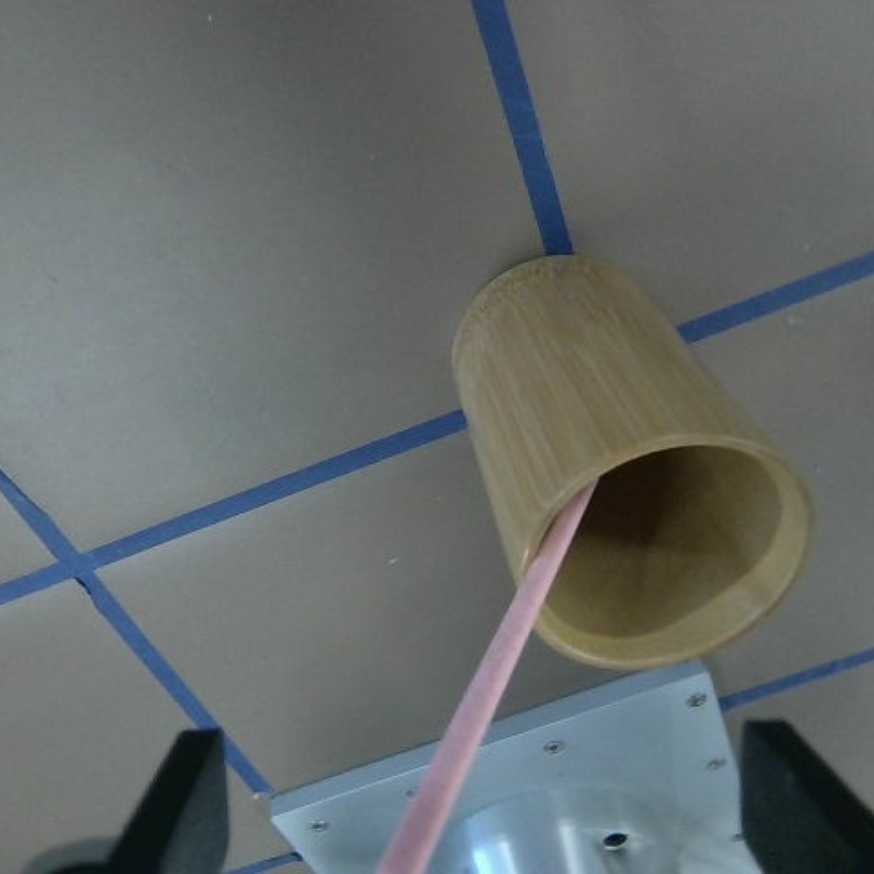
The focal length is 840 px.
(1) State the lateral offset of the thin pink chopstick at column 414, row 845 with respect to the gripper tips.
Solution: Left: 12 millimetres
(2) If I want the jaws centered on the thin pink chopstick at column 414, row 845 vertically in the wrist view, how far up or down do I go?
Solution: Down: 18 millimetres
